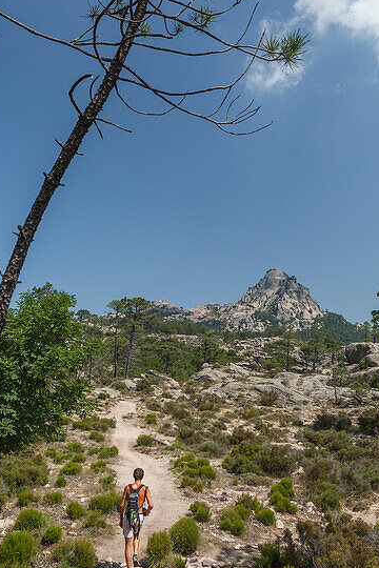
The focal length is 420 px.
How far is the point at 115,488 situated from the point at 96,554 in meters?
5.13

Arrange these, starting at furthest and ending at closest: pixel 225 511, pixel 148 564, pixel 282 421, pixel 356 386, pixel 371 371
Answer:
pixel 371 371, pixel 356 386, pixel 282 421, pixel 225 511, pixel 148 564

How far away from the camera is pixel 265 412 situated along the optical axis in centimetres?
2963

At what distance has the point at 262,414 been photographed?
2886 cm

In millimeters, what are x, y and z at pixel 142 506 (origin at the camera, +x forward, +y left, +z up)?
(8333, 940, -4433)

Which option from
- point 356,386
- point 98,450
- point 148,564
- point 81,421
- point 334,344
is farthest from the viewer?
point 334,344

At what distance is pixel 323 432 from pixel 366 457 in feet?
15.6

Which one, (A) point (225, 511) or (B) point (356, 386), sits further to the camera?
(B) point (356, 386)

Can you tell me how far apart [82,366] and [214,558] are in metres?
5.51

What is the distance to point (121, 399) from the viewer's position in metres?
35.0

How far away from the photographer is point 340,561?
7512mm

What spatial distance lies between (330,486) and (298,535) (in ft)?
17.2

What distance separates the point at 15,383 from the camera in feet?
24.1

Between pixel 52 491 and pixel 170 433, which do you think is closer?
pixel 52 491

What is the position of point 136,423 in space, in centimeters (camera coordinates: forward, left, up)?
(2592, 332, -866)

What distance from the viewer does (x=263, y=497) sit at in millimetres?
14346

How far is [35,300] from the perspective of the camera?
314 inches

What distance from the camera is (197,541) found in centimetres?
978

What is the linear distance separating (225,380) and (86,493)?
32373mm

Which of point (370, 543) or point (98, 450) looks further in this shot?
point (98, 450)

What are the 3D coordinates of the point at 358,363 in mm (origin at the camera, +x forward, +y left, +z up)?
(50232, -20129, -9546)

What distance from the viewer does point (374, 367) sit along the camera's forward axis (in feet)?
156

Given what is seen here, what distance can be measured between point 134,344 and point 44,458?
1683 inches
